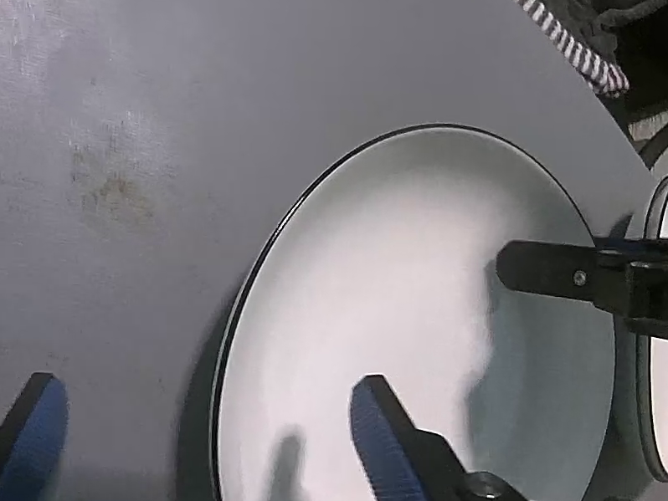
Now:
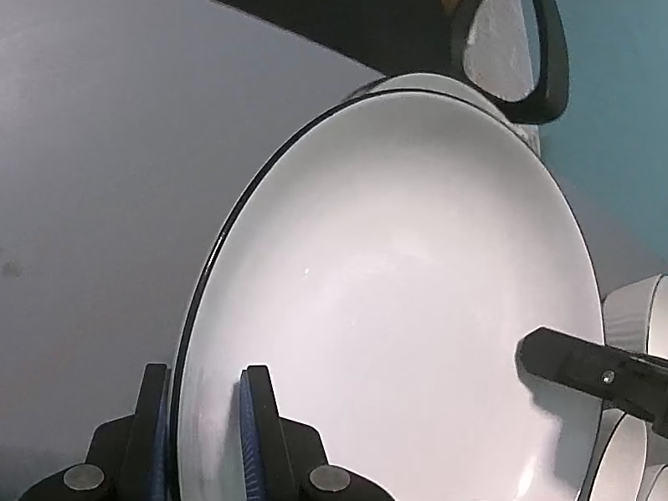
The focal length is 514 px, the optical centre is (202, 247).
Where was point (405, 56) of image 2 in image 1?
hidden
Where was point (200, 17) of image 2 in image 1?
[574, 76]
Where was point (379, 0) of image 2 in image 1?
hidden
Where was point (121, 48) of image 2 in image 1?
[537, 73]
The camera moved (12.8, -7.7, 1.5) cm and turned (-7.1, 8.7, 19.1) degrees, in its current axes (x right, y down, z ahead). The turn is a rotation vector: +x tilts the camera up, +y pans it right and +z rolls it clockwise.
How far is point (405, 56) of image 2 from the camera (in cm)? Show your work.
In image 1: hidden, so can't triangulate
Depth by eye: about 56.8 cm
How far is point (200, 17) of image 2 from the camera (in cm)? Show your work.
In image 1: (574, 76)
Lens distortion: too large to triangulate
Depth by eye: about 21.4 cm
